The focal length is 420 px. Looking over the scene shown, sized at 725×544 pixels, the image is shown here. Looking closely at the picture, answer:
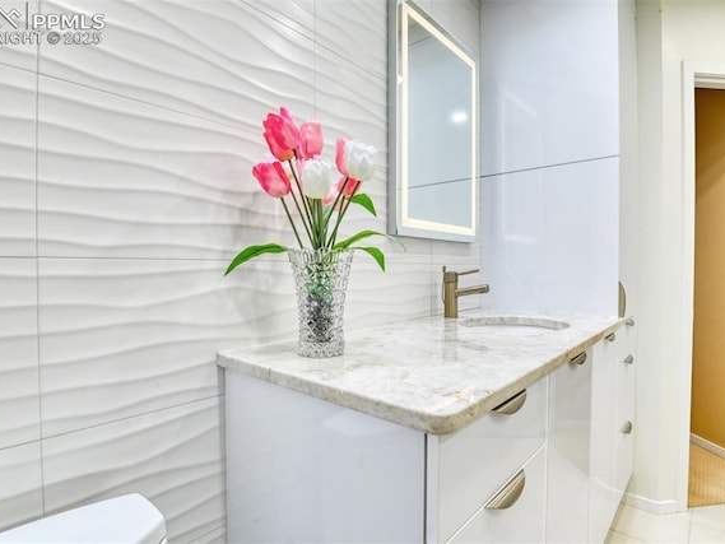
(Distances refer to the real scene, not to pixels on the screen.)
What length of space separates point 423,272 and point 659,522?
147 centimetres

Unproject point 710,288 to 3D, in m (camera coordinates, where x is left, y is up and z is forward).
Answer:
(-1.97, -0.09, 2.41)

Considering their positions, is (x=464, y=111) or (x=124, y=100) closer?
(x=124, y=100)

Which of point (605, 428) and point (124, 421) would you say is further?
point (605, 428)

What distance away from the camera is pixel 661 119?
5.90 ft

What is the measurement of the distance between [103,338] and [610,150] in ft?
5.62

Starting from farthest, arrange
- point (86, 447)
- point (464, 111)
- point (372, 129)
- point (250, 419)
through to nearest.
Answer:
point (464, 111), point (372, 129), point (250, 419), point (86, 447)

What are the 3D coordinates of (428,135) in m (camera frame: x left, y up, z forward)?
(-0.24, 0.49, 1.50)

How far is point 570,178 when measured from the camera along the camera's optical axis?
1.67m

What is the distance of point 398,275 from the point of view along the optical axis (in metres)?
1.37

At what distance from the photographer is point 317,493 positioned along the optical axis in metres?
0.70

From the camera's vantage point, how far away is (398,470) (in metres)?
0.59

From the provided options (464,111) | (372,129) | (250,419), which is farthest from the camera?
(464,111)

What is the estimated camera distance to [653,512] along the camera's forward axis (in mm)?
1820

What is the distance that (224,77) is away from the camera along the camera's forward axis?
2.90 feet

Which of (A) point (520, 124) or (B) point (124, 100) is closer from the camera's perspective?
(B) point (124, 100)

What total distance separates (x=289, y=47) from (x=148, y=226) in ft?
1.88

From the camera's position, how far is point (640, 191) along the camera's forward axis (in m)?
1.84

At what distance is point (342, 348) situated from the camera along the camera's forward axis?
0.87 metres

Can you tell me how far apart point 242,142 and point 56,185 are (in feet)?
1.23

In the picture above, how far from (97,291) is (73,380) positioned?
5.8 inches

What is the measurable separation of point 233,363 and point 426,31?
1307mm

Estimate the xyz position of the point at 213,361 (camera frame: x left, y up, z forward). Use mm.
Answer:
(309, -185, 860)
